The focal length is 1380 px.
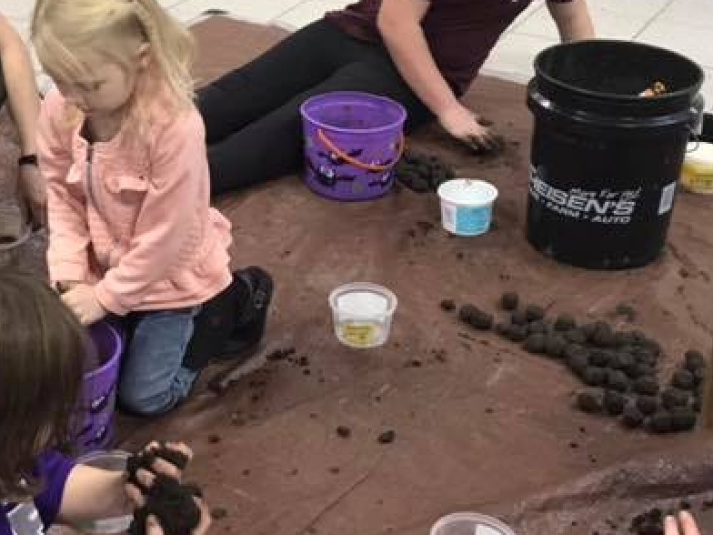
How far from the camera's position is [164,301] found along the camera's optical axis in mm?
2244

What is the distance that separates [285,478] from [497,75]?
1.94 meters

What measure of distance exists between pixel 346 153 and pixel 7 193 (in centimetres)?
78

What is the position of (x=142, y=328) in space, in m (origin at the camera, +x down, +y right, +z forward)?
(0.10, -0.35, 2.25)

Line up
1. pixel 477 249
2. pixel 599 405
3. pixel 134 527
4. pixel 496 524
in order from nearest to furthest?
pixel 134 527 < pixel 496 524 < pixel 599 405 < pixel 477 249

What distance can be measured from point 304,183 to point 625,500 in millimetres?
1201

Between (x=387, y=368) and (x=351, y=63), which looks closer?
(x=387, y=368)

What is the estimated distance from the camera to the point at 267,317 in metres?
2.62

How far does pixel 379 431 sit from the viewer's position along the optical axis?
2.34m

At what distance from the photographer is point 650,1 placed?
456 centimetres

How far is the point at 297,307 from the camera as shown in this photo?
2678 mm

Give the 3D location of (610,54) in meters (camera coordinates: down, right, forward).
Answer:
(-0.43, 0.51, 2.87)

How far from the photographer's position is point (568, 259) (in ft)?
9.41

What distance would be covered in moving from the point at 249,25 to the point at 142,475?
9.19 feet

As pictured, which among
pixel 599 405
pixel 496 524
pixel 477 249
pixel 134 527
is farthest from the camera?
pixel 477 249

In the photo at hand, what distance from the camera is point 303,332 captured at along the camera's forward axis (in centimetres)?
260

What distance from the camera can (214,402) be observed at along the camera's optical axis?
239cm

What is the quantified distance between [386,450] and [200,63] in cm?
180

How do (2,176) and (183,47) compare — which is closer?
(183,47)

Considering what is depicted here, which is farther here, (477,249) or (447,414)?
(477,249)

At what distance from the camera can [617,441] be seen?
234 centimetres

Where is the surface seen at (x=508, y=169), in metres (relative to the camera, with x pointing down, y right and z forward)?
(-0.23, 0.35, 3.27)

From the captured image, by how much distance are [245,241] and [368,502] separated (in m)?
0.88
